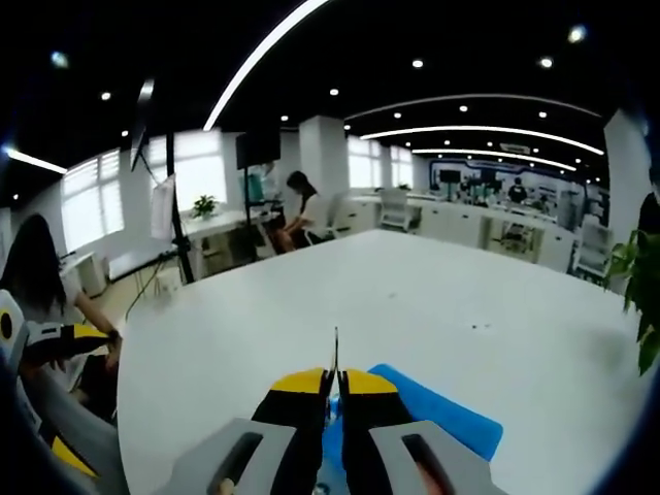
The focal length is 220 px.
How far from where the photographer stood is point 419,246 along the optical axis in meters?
0.824

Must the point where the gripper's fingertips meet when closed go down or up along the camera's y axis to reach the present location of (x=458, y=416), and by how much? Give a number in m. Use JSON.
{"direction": "down", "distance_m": 0.089}

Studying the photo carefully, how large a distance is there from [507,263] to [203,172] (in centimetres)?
472.5

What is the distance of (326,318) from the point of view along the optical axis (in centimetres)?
41.5

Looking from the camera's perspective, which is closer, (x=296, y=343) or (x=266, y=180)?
(x=296, y=343)

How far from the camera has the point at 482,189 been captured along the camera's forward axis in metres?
4.032

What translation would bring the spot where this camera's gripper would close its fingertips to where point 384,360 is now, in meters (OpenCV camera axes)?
(0.073, 0.081, 0.173)

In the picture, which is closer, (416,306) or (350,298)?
(416,306)

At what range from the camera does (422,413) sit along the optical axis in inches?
7.28

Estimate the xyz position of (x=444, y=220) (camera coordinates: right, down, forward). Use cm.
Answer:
(134.4, -53.3, 232.5)

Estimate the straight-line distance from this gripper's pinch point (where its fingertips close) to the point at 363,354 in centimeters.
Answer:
21.0

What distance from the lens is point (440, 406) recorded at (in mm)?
169

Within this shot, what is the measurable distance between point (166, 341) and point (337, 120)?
15.670ft

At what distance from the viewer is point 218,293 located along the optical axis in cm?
52.5

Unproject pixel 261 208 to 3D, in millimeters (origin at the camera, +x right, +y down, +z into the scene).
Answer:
(-788, -623, 2289)

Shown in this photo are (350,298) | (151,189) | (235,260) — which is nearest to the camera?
(350,298)

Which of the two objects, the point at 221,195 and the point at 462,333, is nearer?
the point at 462,333

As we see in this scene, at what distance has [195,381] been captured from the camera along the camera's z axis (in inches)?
9.84

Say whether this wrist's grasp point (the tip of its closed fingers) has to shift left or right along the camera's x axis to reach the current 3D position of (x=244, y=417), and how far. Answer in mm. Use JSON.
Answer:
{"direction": "left", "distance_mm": 112}

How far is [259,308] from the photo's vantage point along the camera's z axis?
1.493ft

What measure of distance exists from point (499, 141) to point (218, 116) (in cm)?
630.4

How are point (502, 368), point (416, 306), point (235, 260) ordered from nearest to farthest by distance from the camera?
1. point (502, 368)
2. point (416, 306)
3. point (235, 260)

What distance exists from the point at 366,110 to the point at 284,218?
302.0 centimetres

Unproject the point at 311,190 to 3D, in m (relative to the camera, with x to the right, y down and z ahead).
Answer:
(-0.207, -0.760, 2.132)

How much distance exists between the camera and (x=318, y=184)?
414.6cm

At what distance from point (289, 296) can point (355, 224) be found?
122.35 inches

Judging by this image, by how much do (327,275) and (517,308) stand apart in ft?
1.666
